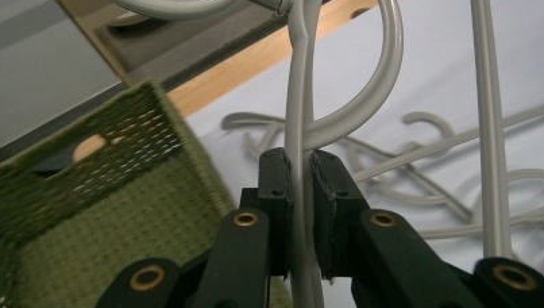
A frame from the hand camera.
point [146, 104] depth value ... 32.4 cm.
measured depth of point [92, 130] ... 31.2 cm.
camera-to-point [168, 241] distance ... 32.6 cm.
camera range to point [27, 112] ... 115.0 cm.
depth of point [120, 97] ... 30.2 cm.
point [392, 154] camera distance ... 33.7 cm.
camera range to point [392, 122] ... 36.3 cm.
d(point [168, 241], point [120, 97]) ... 16.4 cm.
